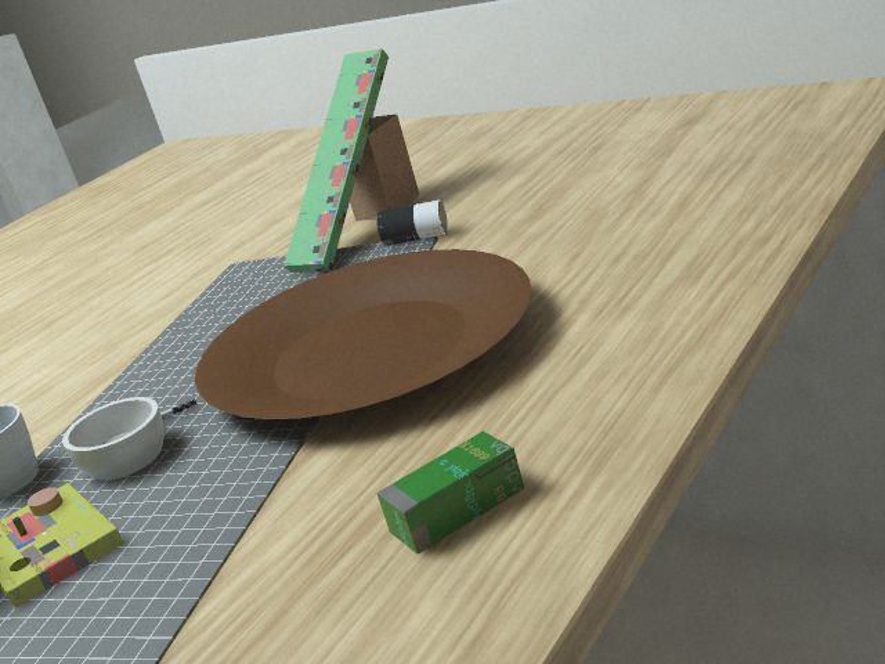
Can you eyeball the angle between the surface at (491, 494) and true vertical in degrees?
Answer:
0°
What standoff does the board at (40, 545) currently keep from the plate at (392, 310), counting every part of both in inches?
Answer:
4.2 inches
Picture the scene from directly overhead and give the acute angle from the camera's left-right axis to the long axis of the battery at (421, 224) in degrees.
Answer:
8°
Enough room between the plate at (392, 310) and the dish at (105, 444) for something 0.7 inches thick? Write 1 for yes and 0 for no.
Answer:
1
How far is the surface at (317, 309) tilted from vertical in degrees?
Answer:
70°
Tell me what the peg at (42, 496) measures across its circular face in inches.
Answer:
0.8 inches
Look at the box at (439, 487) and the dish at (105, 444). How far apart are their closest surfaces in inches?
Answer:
8.8 inches
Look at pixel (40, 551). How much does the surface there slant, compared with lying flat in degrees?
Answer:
0°
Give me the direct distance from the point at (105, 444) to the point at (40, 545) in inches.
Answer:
3.4 inches
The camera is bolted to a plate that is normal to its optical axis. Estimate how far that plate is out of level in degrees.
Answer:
65°
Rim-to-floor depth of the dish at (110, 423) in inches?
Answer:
0.9 inches
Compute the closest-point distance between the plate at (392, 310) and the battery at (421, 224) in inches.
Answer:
3.0 inches
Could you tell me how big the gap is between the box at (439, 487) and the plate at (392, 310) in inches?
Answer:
3.4 inches
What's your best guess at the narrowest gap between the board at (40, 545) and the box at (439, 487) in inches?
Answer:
7.1 inches
